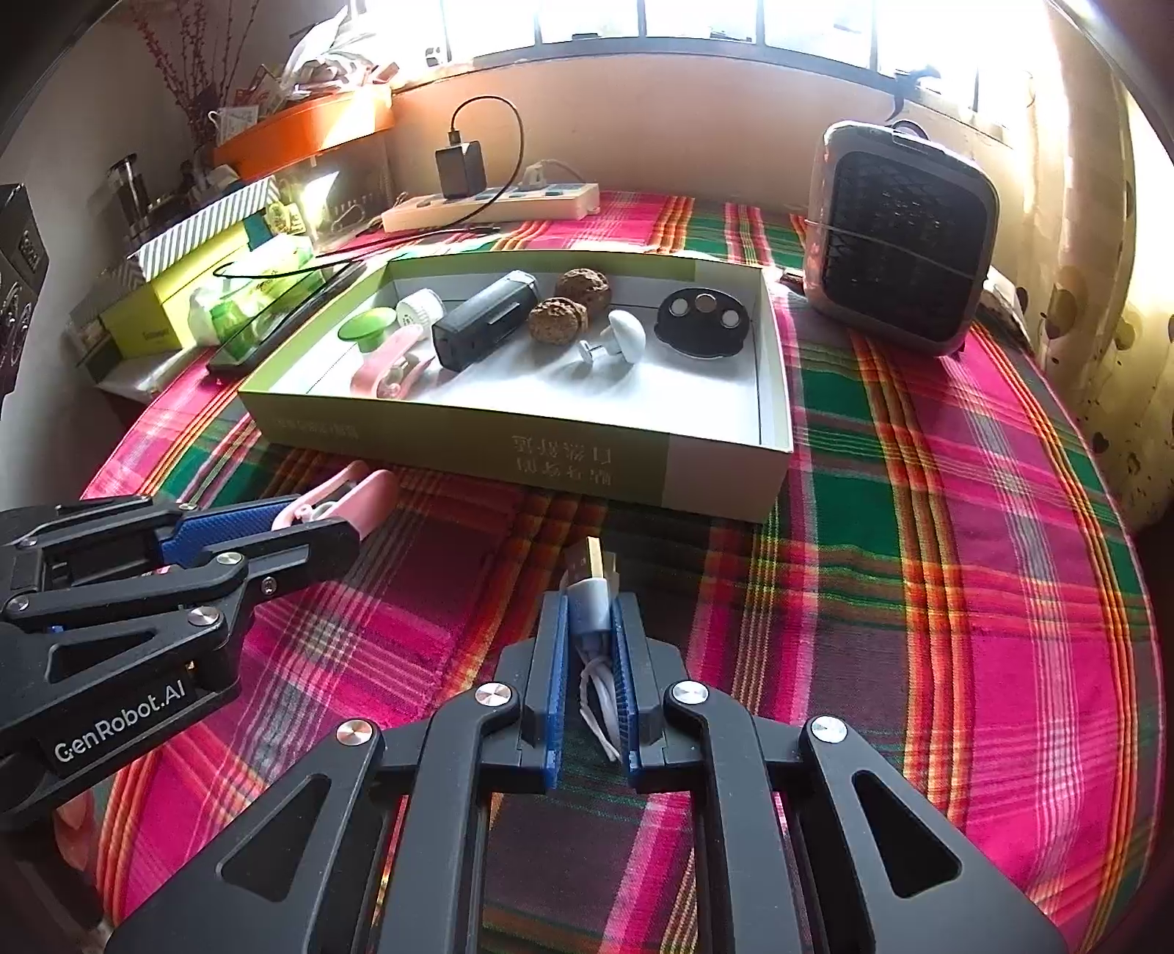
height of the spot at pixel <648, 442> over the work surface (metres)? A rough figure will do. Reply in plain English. Relative to the work surface, the height of the spot at pixel <648, 442> is 0.03 m.
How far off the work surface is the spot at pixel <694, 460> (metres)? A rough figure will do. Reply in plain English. Relative to the work surface, the height of the spot at pixel <694, 460> is 0.03 m.
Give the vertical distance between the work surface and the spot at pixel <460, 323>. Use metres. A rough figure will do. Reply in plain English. Relative to the work surface, the height of the spot at pixel <460, 323> is 0.03 m.
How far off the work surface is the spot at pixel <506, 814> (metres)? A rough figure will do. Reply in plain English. Relative to the work surface, the height of the spot at pixel <506, 814> is 0.00 m.
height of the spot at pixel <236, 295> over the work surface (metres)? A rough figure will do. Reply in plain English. The spot at pixel <236, 295> is 0.04 m above the work surface.
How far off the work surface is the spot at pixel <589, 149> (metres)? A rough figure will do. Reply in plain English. Relative to the work surface, the height of the spot at pixel <589, 149> is 0.06 m.
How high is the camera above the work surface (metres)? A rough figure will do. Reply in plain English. The camera is 0.13 m above the work surface.
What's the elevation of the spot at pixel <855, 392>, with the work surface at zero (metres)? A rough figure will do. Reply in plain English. Measured up from the work surface, the spot at pixel <855, 392> is at 0.00 m.
